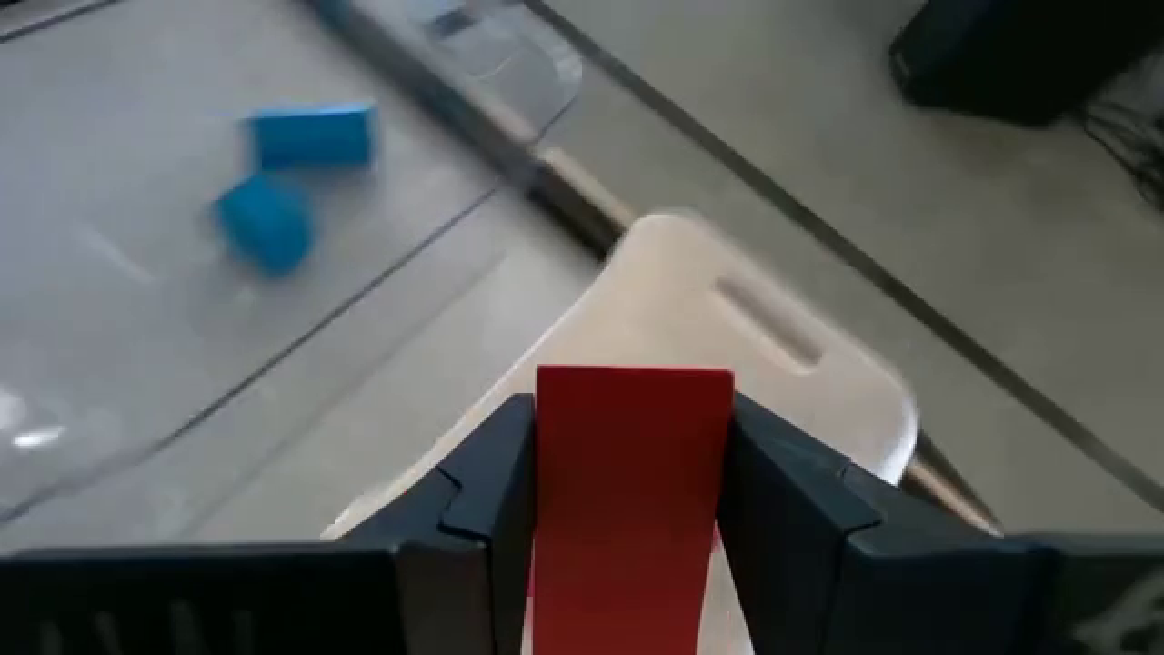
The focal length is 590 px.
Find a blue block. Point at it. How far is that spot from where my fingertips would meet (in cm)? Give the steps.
Where the fingertips would meet: at (636, 424), depth ≈ 10.9 cm
Blue block: at (313, 137), depth ≈ 28.9 cm
Ahead = object depth − fingertip depth = 28.9 − 10.9 = 18.0 cm
Right of the fingertips ≈ -14.1 cm
Down from the fingertips ≈ -11.0 cm
Distance = √(ahead² + right² + down²) = √(18.0² + (-14.1)² + (-11.0)²) = 25.4 cm
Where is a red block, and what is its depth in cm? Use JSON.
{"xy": [632, 421], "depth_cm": 9.3}
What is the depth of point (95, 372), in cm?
23.8
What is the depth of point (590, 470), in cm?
9.4
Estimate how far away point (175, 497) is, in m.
0.226
